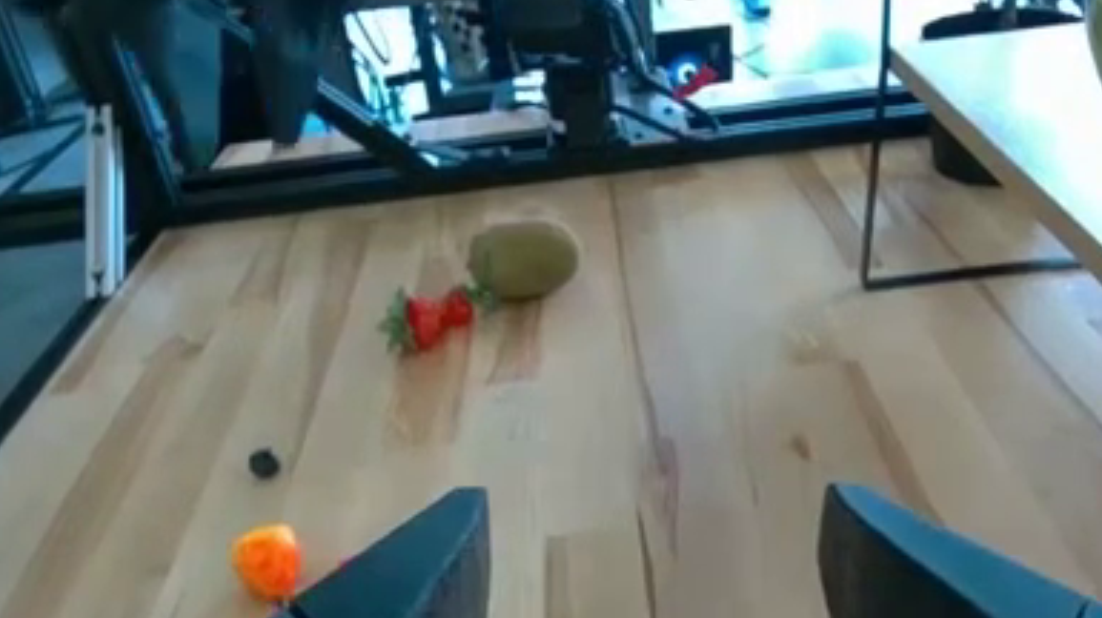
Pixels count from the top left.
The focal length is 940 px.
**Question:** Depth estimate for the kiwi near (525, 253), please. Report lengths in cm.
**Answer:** ~59.8cm

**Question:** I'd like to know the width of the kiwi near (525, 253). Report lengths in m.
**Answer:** ~0.050m

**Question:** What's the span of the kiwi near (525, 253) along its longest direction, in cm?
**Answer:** ~7.2cm

